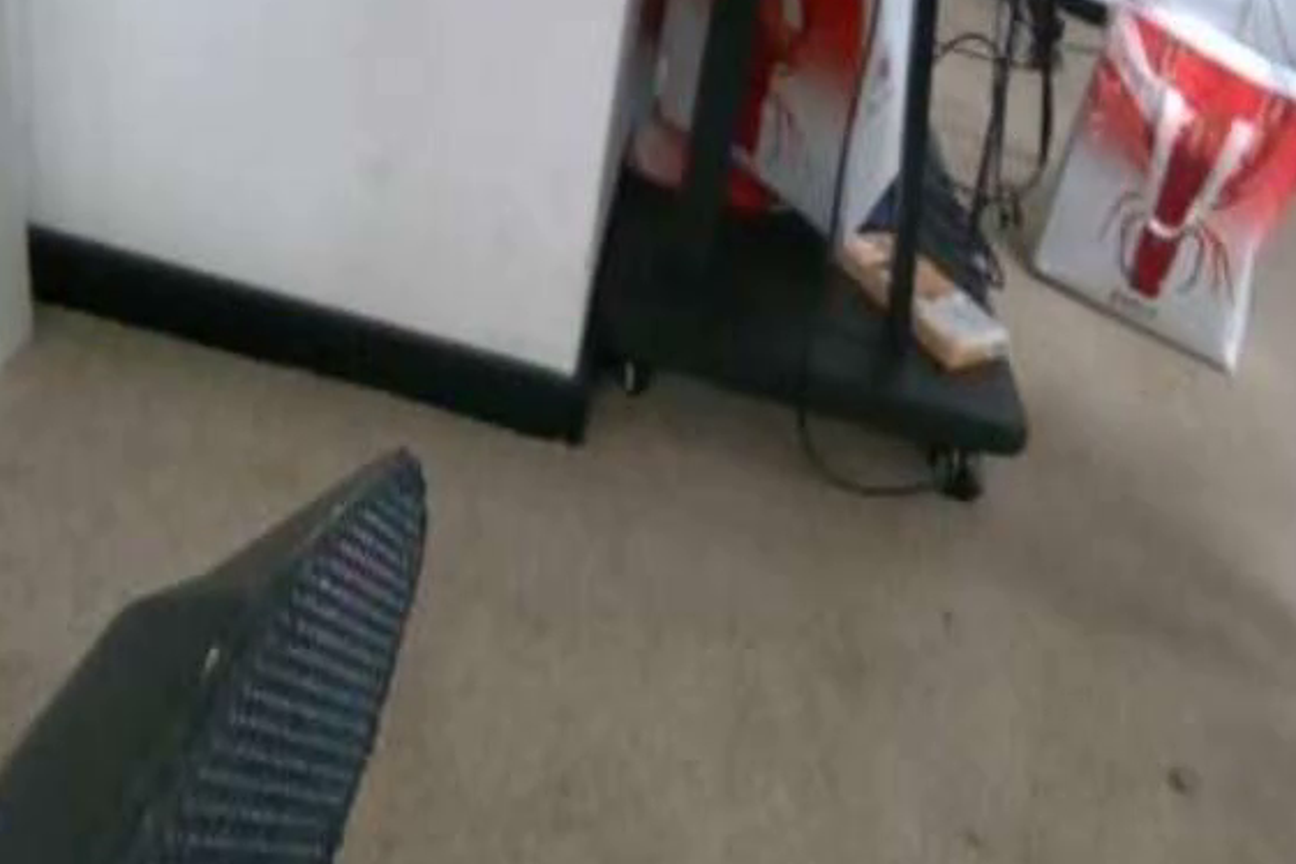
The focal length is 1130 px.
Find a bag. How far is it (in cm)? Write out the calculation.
Pixel: (1200, 135)
Endpoints: (1073, 136), (1275, 220)
Size in the image = sqrt((1275 - 1073)^2 + (220 - 136)^2) = 219 px
Physical size ≈ 26.5 cm
Depth = focal length * physical size / size in the image = 1130 * 26.5 / 219 = 136.7 cm
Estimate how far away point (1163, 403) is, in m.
1.387
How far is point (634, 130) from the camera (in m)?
1.189
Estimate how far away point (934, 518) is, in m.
1.050
